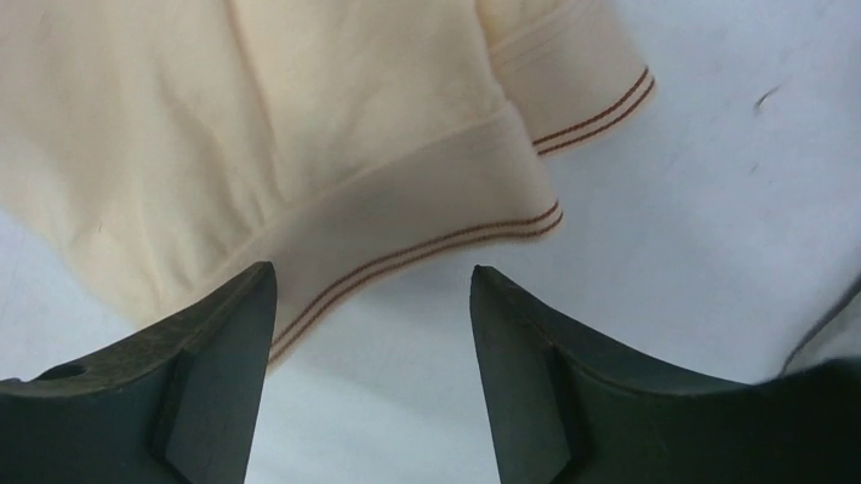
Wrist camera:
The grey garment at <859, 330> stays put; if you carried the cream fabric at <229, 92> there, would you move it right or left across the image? Right
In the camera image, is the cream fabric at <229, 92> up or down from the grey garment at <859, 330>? Up
